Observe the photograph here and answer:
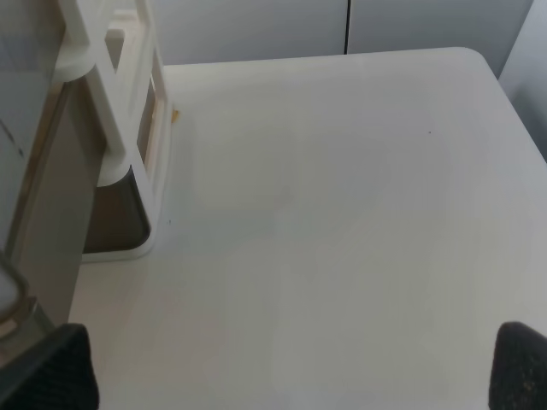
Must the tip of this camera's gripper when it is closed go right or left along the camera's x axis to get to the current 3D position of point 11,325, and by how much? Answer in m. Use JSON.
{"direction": "left", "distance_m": 0.128}

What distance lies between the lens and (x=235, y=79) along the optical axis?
634mm

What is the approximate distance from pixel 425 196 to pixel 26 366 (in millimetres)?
460

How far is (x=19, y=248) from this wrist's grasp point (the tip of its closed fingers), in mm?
197

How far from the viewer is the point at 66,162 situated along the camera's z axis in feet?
1.08

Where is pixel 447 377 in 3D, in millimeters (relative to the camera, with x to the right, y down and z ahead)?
(129, 129, 394)

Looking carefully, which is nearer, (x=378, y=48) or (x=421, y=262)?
(x=421, y=262)

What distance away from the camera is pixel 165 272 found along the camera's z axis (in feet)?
1.49

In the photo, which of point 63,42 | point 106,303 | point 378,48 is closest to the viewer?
point 63,42

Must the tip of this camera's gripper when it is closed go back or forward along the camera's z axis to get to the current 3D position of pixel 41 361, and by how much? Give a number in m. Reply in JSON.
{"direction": "back", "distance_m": 0.023}

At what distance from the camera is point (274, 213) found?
49.8cm

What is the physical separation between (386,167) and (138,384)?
315 mm

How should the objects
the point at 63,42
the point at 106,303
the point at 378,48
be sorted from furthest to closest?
the point at 378,48, the point at 106,303, the point at 63,42

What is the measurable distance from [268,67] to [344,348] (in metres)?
0.38

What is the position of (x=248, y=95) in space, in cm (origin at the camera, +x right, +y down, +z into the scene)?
(-3.2, -13.1, 61.4)

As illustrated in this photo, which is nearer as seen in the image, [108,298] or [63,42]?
[63,42]

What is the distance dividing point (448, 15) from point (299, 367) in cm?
57.7

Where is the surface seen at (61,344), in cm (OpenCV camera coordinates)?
(-4.3, 2.8, 10.5)

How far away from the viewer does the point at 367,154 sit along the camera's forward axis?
552 mm

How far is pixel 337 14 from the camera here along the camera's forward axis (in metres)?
0.73

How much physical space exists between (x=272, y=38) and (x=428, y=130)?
0.956 feet

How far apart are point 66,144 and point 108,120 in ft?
0.18

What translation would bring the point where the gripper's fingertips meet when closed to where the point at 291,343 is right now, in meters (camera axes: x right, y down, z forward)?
(0.010, 0.079, 0.290)

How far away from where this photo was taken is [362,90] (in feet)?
2.04

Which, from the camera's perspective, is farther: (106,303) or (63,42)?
(106,303)

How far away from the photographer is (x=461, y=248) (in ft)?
1.55

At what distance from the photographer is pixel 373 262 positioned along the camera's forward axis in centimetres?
46.1
